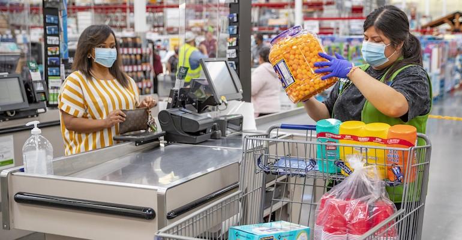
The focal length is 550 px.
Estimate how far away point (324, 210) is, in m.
1.806
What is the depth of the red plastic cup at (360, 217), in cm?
173.5
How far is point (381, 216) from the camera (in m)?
1.752
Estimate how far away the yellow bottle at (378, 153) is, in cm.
183.3
